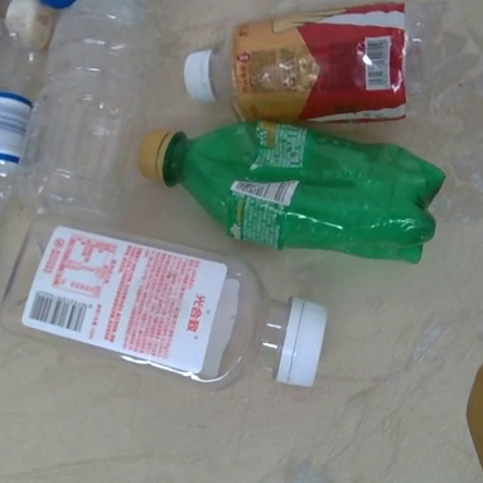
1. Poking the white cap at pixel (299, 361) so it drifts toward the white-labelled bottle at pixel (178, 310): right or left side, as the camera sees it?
right
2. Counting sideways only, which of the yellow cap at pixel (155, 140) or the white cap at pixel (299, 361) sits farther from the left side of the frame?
the white cap
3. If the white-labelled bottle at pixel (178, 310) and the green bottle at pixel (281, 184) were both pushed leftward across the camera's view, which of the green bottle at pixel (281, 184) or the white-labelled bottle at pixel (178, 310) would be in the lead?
the white-labelled bottle
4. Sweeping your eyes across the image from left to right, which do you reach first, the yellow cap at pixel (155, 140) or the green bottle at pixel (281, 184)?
the yellow cap
